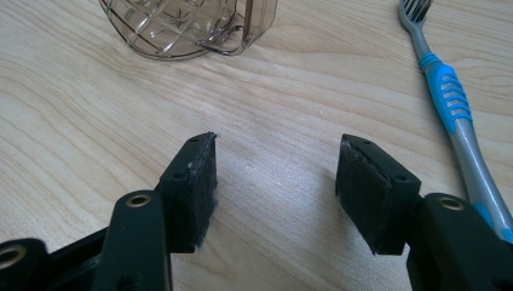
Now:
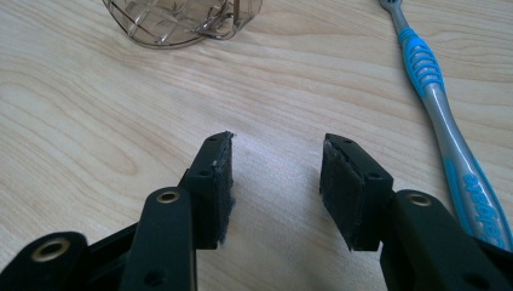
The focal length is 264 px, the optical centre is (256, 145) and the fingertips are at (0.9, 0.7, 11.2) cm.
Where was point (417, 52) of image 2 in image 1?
[445, 82]
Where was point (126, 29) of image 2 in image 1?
[125, 37]
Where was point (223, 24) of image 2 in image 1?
[230, 36]
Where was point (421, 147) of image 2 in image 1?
[440, 188]
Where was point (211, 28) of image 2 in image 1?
[216, 41]
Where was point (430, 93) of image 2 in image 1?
[459, 129]
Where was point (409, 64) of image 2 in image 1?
[437, 95]
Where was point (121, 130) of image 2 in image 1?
[113, 150]
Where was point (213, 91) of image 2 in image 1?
[216, 111]
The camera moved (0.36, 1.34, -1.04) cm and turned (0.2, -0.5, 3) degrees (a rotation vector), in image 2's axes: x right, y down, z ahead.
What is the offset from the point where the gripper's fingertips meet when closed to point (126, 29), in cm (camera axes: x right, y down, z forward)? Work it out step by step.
Same point in image 1: (125, 37)
Lens distortion: small
Corrected for the turn = (125, 37) rotated by (-0.2, 0.5, -3) degrees = (123, 45)
Disparity in y = 45 − 29 = 16 px
Pixels from centre = 45 − 145 = -100 px
Depth = (focal length × move down − pixels from centre × move ahead) ÷ disparity = (264 × 1.34 − (-100) × (-1.04)) ÷ 16 = (353.76 − 104) ÷ 16 = 249.76 ÷ 16 = 15.6 cm
Right of the camera = (x − centre x) × depth ÷ focal length = (126 − 256) × 15.6 ÷ 264 = -7.7 cm
Down from the camera = (y − centre y) × depth ÷ focal length = (29 − 145) × 15.6 ÷ 264 = -6.9 cm
From the fingertips = (right, down, depth) − fingertips = (-7.7, -6.9, 15.6) − (0.9, 0.7, 11.2) = (-8.6, -7.6, 4.4) cm
Between the fingers? no
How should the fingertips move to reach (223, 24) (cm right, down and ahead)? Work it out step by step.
Same point in image 1: (230, 36)
Lens distortion: small
Corrected for the turn = (230, 36) rotated by (-0.2, 0.5, -3) degrees = (227, 39)
Disparity in y = 39 − 24 = 15 px
Pixels from centre = 39 − 145 = -106 px
Depth = (focal length × move down − pixels from centre × move ahead) ÷ disparity = (264 × 1.34 − (-106) × (-1.04)) ÷ 15 = (353.76 − 110.24) ÷ 15 = 243.52 ÷ 15 = 16.2 cm
Right of the camera = (x − centre x) × depth ÷ focal length = (223 − 256) × 16.2 ÷ 264 = -2.0 cm
Down from the camera = (y − centre y) × depth ÷ focal length = (24 − 145) × 16.2 ÷ 264 = -7.4 cm
From the fingertips = (right, down, depth) − fingertips = (-2.0, -7.4, 16.2) − (0.9, 0.7, 11.2) = (-2.9, -8.1, 5.0) cm
Between the fingers? no
